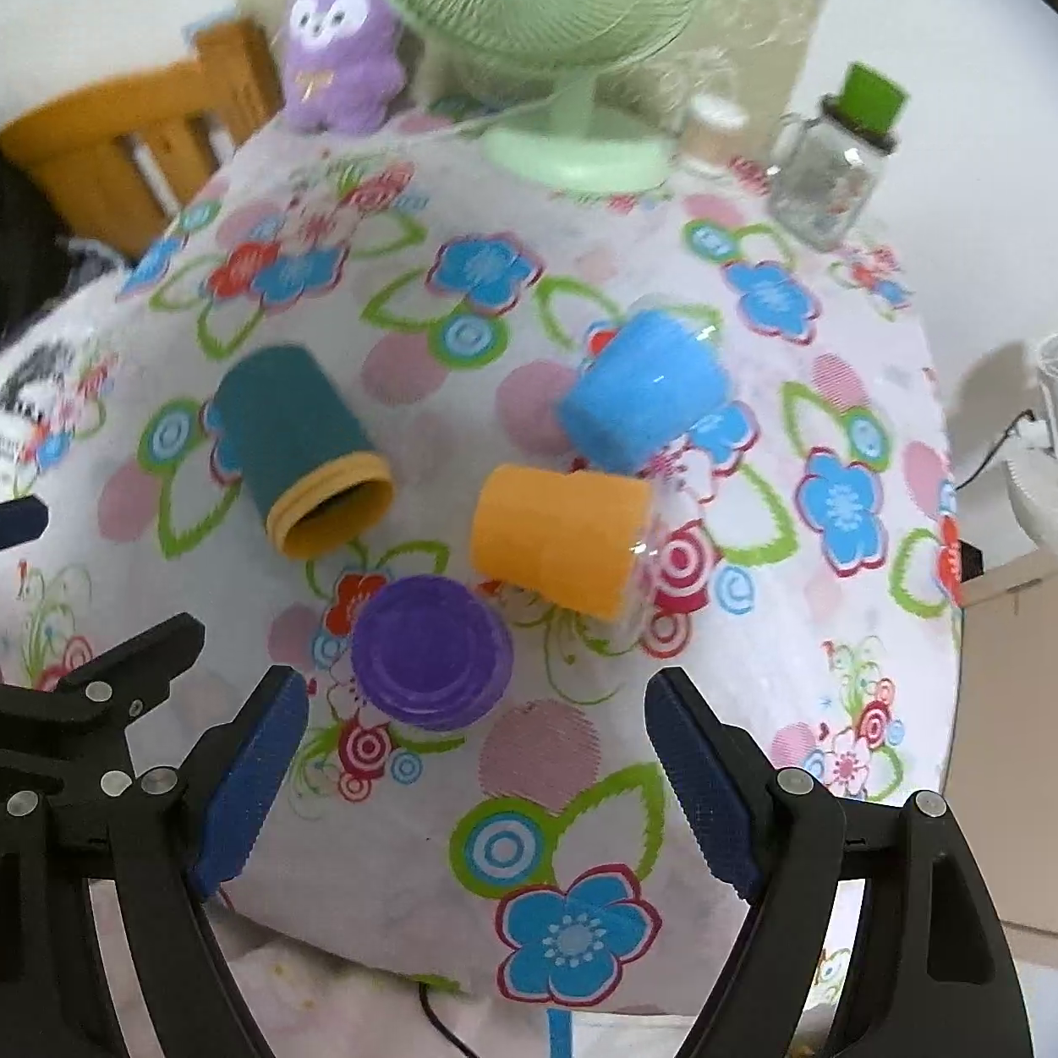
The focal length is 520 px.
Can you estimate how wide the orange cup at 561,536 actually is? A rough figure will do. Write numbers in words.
seventy-six millimetres

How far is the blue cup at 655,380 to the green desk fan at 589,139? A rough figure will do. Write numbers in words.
three hundred three millimetres

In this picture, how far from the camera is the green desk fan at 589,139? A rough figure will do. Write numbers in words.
three hundred fifty-six millimetres

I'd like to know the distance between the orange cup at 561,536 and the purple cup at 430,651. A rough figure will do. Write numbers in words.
seventy-two millimetres

